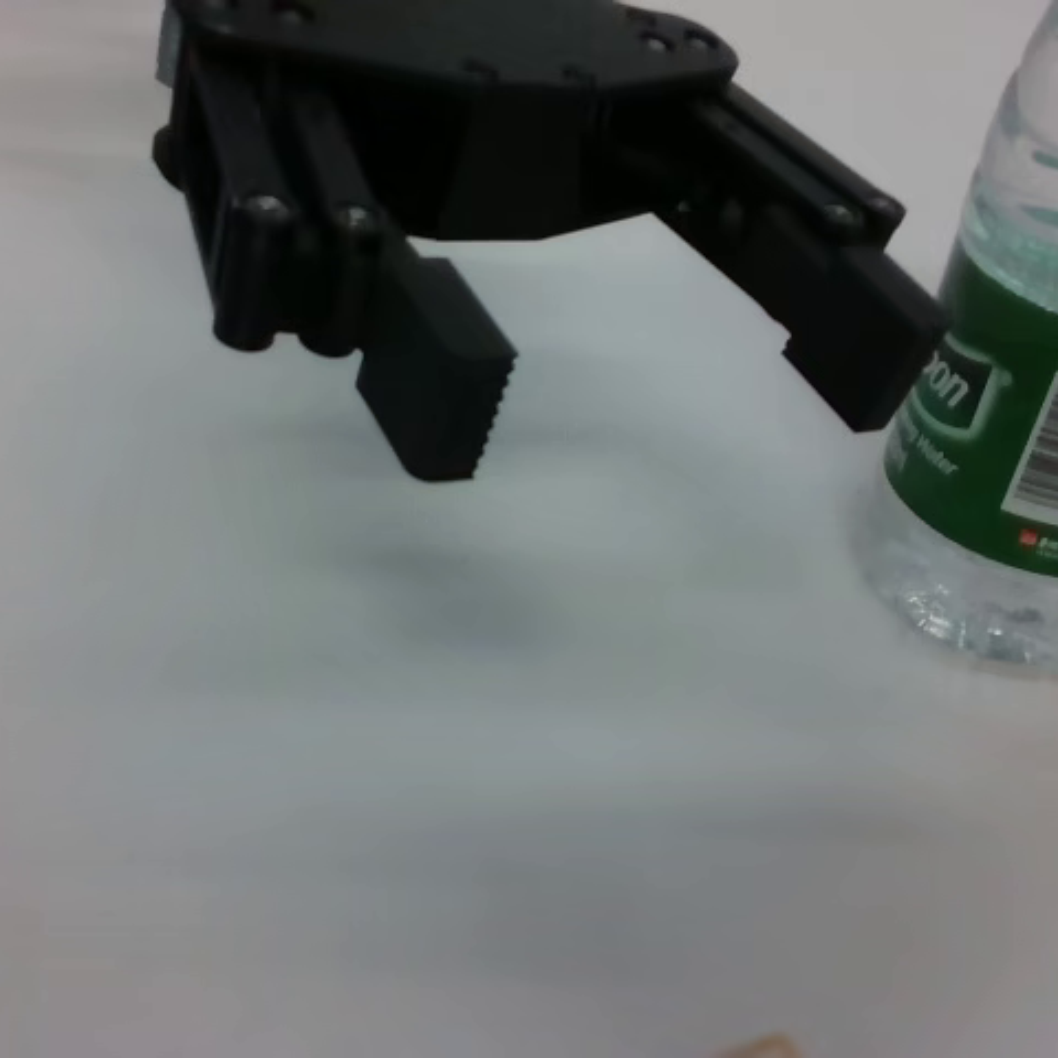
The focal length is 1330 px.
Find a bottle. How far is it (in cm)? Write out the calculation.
Pixel: (1032, 419)
Endpoints: (1018, 67), (1018, 662)
Size in the image = 662 - 67 = 595 px
Real size ≈ 11.8 cm
Depth = focal length × real size / size in the image = 1330 × 11.8 / 595 = 26.4 cm
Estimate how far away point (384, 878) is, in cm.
22.9
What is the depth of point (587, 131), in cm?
19.6
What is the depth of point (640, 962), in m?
0.220
